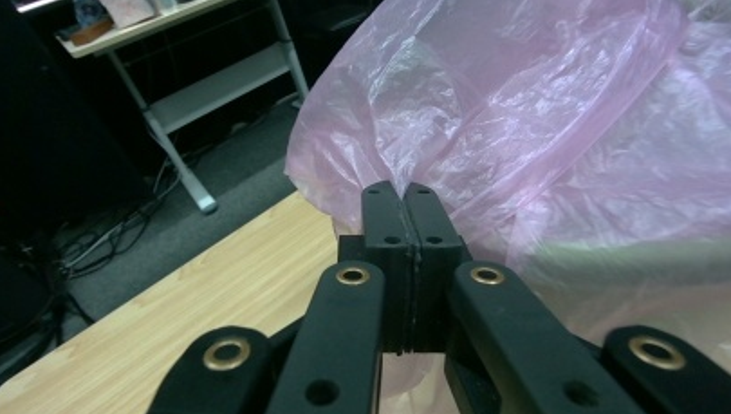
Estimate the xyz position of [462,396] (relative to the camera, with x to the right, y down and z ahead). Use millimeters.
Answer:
(18, 36, 73)

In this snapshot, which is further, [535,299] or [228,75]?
[228,75]

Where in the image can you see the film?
(401, 192)

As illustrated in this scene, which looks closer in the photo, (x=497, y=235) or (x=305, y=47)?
(x=497, y=235)

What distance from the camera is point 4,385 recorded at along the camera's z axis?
37.2 cm

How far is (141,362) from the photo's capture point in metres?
0.355

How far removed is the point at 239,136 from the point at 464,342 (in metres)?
2.186

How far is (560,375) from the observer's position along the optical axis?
5.2cm

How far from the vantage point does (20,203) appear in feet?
4.893

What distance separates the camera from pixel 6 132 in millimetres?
1305

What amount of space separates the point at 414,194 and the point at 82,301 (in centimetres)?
168.5

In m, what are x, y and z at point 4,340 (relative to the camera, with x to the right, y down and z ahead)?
(-1.058, 0.392, 1.136)

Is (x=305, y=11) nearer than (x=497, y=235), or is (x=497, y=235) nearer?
(x=497, y=235)

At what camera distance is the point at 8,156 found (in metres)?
1.358

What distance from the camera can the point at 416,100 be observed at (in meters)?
0.142

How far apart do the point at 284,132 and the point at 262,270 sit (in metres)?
1.711

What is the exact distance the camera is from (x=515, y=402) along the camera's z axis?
2.09 inches
